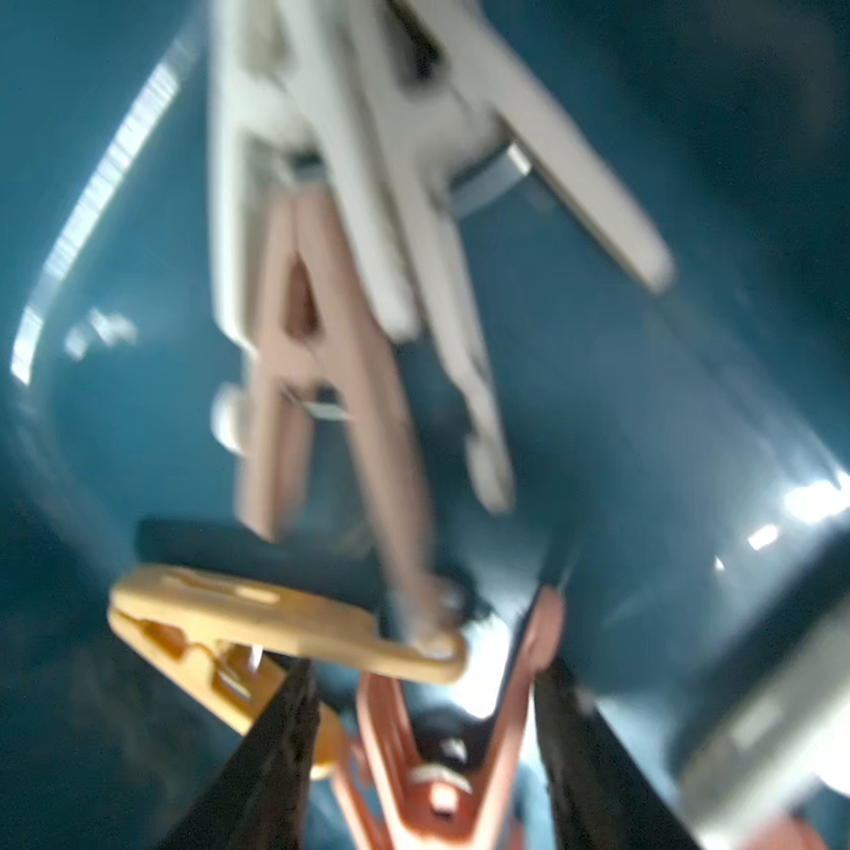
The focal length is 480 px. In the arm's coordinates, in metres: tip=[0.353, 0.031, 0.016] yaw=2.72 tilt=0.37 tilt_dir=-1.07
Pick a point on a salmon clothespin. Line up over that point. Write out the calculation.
Salmon clothespin: at (420, 788)
Going straight down, the gripper lands at: (418, 684)
Error right in the image ≈ 0.002 m
Error up in the image ≈ -0.018 m
Image right, in the arm's axes = (cos(yaw), sin(yaw)) = (cos(2.72), sin(2.72)) = (-0.912, 0.409)
Image up, in the arm's axes = (-sin(yaw), cos(yaw)) = (-0.409, -0.912)
Move = error right × image right + error up × image up = 0.002 × (-0.912, 0.409) + (-0.018) × (-0.409, -0.912) = (0.006, 0.017) m
Target = tip + move = (0.353, 0.031) + (0.006, 0.017) = (0.359, 0.048) m
Length of the move = √(0.006² + 0.017²) = 0.018 m
Lined up before moving (within 0.02 m)? 0.018 < 0.02, so yes
